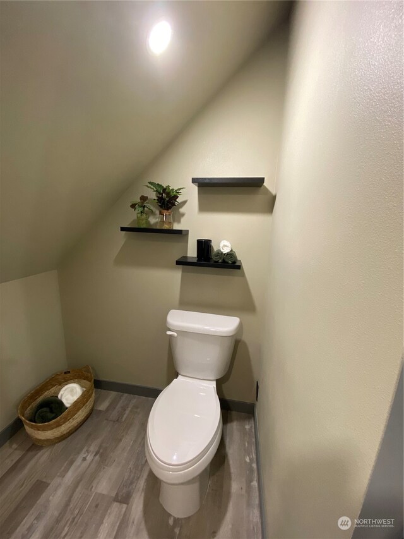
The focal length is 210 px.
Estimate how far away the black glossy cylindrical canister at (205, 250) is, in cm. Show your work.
Opposite edges: (204, 239), (204, 262)
True size ≈ 14.7 cm
Size in pixels = 262 − 239 = 23 px
Distance from the camera = focal length × true size / size in pixels = 210 × 14.7 / 23 = 134.2 cm
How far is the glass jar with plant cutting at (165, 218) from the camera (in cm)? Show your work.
Opposite edges: (165, 210), (165, 228)
True size ≈ 12.2 cm
Size in pixels = 228 − 210 = 18 px
Distance from the camera = focal length × true size / size in pixels = 210 × 12.2 / 18 = 142.3 cm
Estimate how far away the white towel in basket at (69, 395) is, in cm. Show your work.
Opposite edges: (79, 384), (61, 402)
True size ≈ 17.9 cm
Size in pixels = √((79 − 61)² + (402 − 384)²) = 25 px
Distance from the camera = focal length × true size / size in pixels = 210 × 17.9 / 25 = 150.4 cm
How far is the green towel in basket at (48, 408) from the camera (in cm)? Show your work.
Opposite edges: (31, 421), (61, 400)
True size ≈ 24.4 cm
Size in pixels = √((61 − 31)² + (421 − 400)²) = 37 px
Distance from the camera = focal length × true size / size in pixels = 210 × 24.4 / 37 = 138.5 cm
